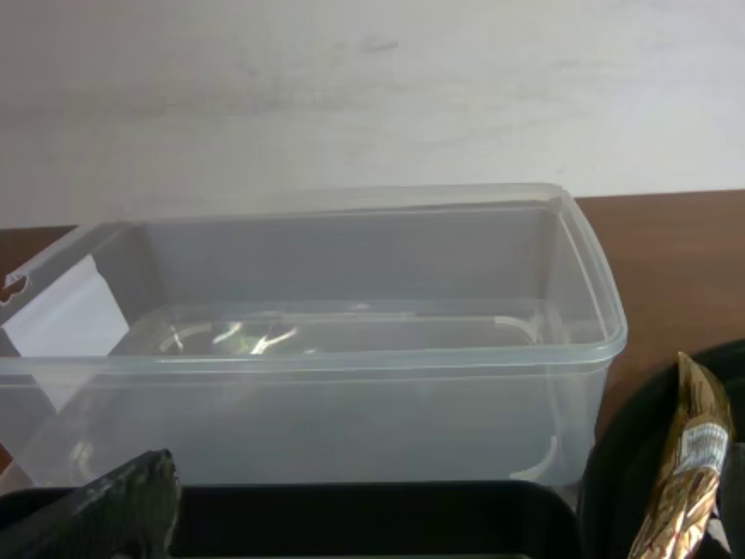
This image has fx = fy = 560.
Should the end effector go left or right so it's aligned with the brown-and-gold wrapper?
Right
How much more forward travel do the fingers need to be level with the brown-and-gold wrapper?
149 millimeters
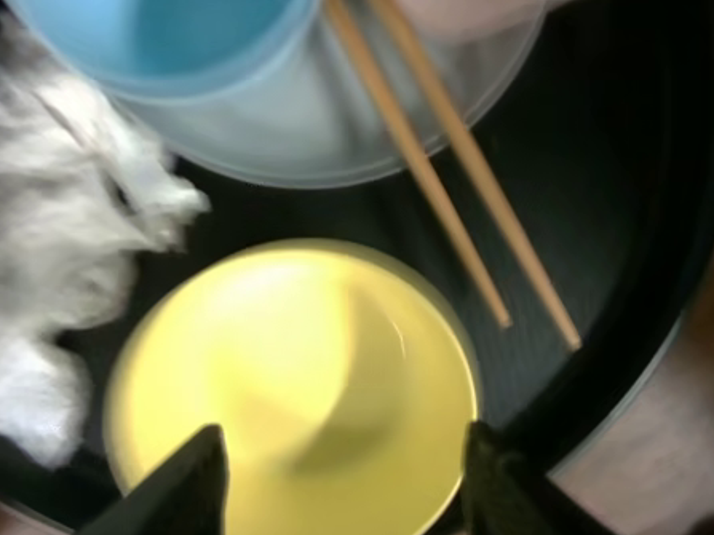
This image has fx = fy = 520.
Should the end effector go left or right so it's aligned with the blue cup?
Left
How much more forward travel do the fingers need to be level with the blue cup?
140 millimeters
